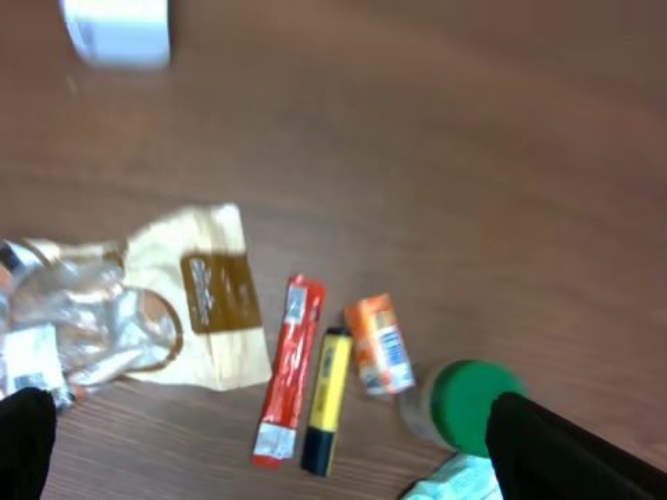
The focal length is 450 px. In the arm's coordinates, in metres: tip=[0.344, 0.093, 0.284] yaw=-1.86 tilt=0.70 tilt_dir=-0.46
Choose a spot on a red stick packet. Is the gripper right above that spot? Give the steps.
Red stick packet: pixel (288, 368)
Spot straight below the gripper: (227, 379)
Error right in the image ~ 0.051 m
Error up in the image ~ 0.009 m
Image right, in the arm's axes = (cos(yaw), sin(yaw)) = (cos(-1.86), sin(-1.86)) = (-0.285, -0.958)
Image up, in the arm's axes = (-sin(yaw), cos(yaw)) = (0.958, -0.285)
Move = error right * image right + error up * image up = 0.051 * (-0.285, -0.958) + 0.009 * (0.958, -0.285) = (-0.006, -0.051) m
New position = tip + move = (0.344, 0.093) + (-0.006, -0.051) = (0.338, 0.042) m
Distance to move = sqrt((-0.006)**2 + (-0.051)**2) = 0.051 m
Lined up (within 0.02 m)? 0.051 >= 0.02, so no
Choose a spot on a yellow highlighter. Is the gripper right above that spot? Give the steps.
Yellow highlighter: pixel (324, 403)
Spot straight below the gripper: (227, 379)
Error right in the image ~ 0.079 m
Error up in the image ~ -0.018 m
Image right, in the arm's axes = (cos(yaw), sin(yaw)) = (cos(-1.86), sin(-1.86)) = (-0.285, -0.958)
Image up, in the arm's axes = (-sin(yaw), cos(yaw)) = (0.958, -0.285)
Move = error right * image right + error up * image up = 0.079 * (-0.285, -0.958) + (-0.018) * (0.958, -0.285) = (-0.040, -0.071) m
New position = tip + move = (0.344, 0.093) + (-0.040, -0.071) = (0.304, 0.022) m
Distance to move = sqrt((-0.040)**2 + (-0.071)**2) = 0.081 m
Lined up (within 0.02 m)? 0.081 >= 0.02, so no
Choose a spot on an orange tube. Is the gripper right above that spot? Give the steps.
Orange tube: pixel (378, 345)
Spot straight below the gripper: (227, 379)
Error right in the image ~ 0.114 m
Error up in the image ~ 0.027 m
Image right, in the arm's axes = (cos(yaw), sin(yaw)) = (cos(-1.86), sin(-1.86)) = (-0.285, -0.958)
Image up, in the arm's axes = (-sin(yaw), cos(yaw)) = (0.958, -0.285)
Move = error right * image right + error up * image up = 0.114 * (-0.285, -0.958) + 0.027 * (0.958, -0.285) = (-0.007, -0.117) m
New position = tip + move = (0.344, 0.093) + (-0.007, -0.117) = (0.337, -0.024) m
Distance to move = sqrt((-0.007)**2 + (-0.117)**2) = 0.117 m
Lined up (within 0.02 m)? 0.117 >= 0.02, so no
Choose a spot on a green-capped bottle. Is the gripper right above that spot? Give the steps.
Green-capped bottle: pixel (473, 396)
Spot straight below the gripper: (227, 379)
Error right in the image ~ 0.170 m
Error up in the image ~ -0.010 m
Image right, in the arm's axes = (cos(yaw), sin(yaw)) = (cos(-1.86), sin(-1.86)) = (-0.285, -0.958)
Image up, in the arm's axes = (-sin(yaw), cos(yaw)) = (0.958, -0.285)
Move = error right * image right + error up * image up = 0.170 * (-0.285, -0.958) + (-0.010) * (0.958, -0.285) = (-0.058, -0.160) m
New position = tip + move = (0.344, 0.093) + (-0.058, -0.160) = (0.286, -0.067) m
Distance to move = sqrt((-0.058)**2 + (-0.160)**2) = 0.170 m
Lined up (within 0.02 m)? 0.170 >= 0.02, so no
